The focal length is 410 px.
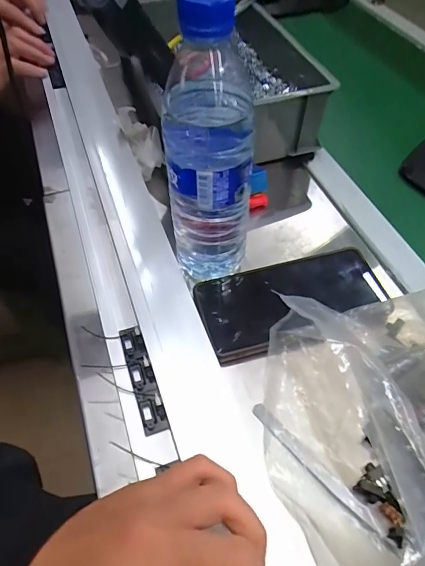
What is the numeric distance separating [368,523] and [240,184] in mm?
245

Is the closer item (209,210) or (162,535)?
(162,535)

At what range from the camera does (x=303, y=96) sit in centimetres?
44.5

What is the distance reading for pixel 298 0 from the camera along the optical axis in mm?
840

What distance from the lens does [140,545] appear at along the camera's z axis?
0.189m

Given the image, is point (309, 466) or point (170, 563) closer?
point (170, 563)

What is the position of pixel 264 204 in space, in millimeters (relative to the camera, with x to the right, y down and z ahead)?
(59, -89, 466)

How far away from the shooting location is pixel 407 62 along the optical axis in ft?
2.127

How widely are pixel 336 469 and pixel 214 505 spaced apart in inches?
4.43

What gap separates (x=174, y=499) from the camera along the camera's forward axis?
0.216m

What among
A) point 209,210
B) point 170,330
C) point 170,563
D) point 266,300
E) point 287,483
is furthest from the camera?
point 170,330

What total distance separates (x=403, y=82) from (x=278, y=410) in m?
0.596

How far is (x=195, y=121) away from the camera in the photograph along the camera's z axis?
0.970ft

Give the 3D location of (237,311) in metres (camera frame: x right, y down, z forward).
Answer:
(0.026, 0.029, 0.413)

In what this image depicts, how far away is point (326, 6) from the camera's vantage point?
2.563ft

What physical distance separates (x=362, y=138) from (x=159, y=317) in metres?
0.488

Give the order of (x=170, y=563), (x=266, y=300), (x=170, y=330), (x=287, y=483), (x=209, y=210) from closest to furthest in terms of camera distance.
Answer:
(x=170, y=563)
(x=287, y=483)
(x=209, y=210)
(x=266, y=300)
(x=170, y=330)

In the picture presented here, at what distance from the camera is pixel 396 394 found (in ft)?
0.736

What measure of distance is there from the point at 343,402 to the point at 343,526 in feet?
0.275

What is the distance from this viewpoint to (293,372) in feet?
1.067

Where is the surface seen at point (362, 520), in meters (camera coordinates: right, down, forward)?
(0.097, 0.153, 0.263)

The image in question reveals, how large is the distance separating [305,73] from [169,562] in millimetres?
591
